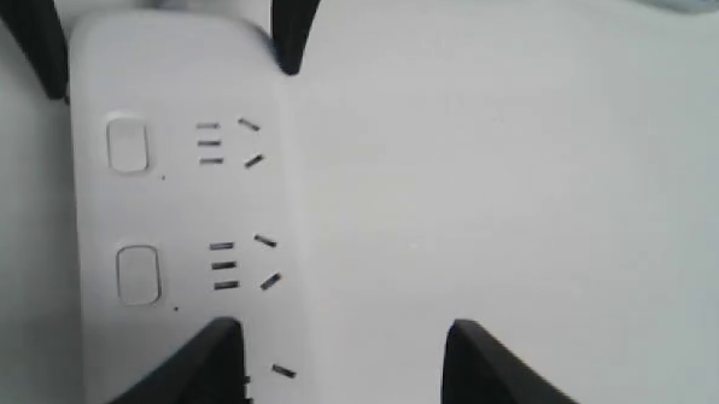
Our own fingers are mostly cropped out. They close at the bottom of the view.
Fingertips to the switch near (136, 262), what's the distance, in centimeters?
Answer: 8.9 cm away.
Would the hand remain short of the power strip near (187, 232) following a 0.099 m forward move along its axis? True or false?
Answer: False
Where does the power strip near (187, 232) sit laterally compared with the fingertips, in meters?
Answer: Roughly 0.048 m left for the power strip near (187, 232).
